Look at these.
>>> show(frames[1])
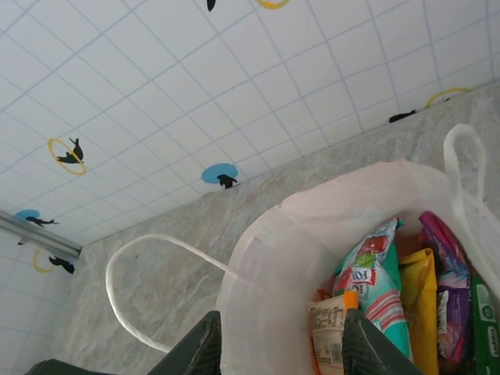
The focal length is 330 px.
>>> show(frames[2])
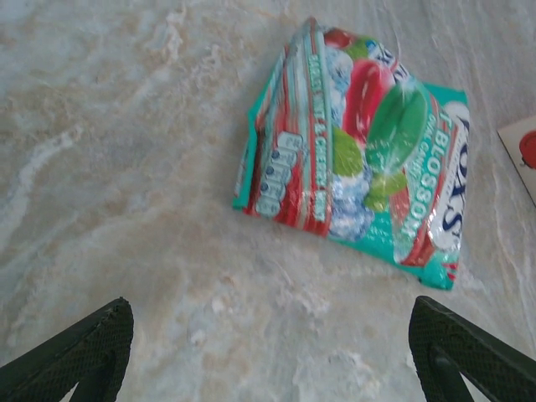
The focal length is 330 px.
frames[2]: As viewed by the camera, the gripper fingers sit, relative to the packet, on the left.
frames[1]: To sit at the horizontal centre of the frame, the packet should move left.
